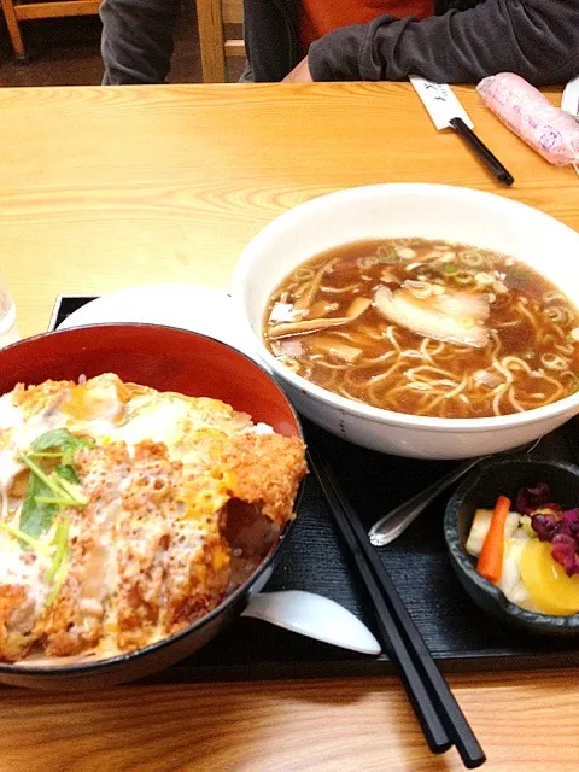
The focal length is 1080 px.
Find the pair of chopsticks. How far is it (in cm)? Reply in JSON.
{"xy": [401, 630], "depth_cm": 50.8}
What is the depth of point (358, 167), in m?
0.928
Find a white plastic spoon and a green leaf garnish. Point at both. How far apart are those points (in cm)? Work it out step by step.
White plastic spoon: pixel (313, 619), depth ≈ 50.1 cm
Green leaf garnish: pixel (51, 481), depth ≈ 49.0 cm
Difference in the image plane ≈ 13.6 cm
Depth difference = 50.1 − 49.0 = 1.1 cm
Straight-line distance = √(difference in the image plane² + depth difference²) = √(13.6² + 1.1²) = 13.6 cm
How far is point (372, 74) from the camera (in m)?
1.062
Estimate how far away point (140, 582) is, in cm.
46.3
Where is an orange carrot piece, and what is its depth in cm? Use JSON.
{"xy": [495, 543], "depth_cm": 52.9}
